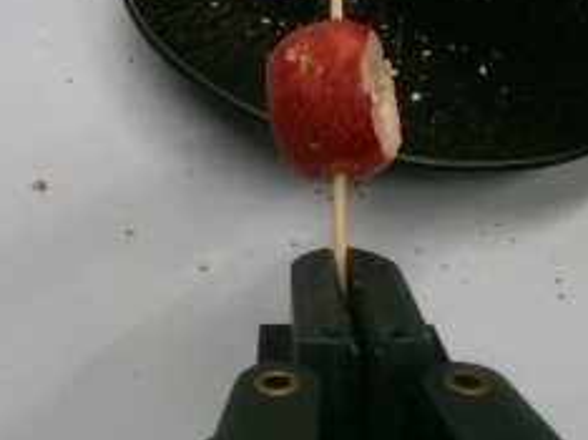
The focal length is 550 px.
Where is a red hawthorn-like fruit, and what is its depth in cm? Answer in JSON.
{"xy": [330, 84], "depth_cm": 8.5}
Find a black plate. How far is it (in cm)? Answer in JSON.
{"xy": [528, 44], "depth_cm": 20.8}
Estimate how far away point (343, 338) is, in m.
0.078
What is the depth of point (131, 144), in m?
0.173
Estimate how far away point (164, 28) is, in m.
0.173
